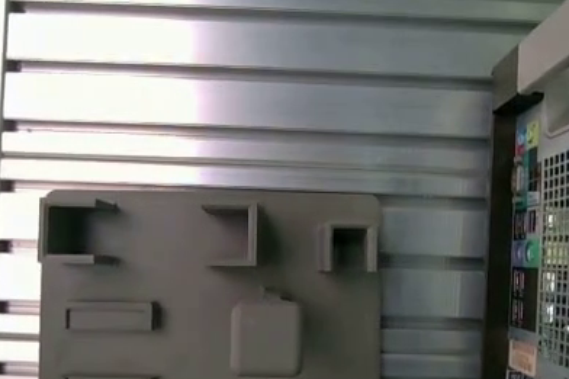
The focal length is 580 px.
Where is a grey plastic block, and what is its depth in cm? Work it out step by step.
Position in the image: (212, 310)
Edges: (41, 352), (379, 352)
Span in pixels = 379 - 41 = 338 px
True span ~ 21.7 cm
Distance from the camera = focal length * true span / span in pixels = 580 * 21.7 / 338 = 37.2 cm
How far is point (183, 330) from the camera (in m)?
0.37
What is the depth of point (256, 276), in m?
0.37
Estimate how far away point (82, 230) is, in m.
0.37
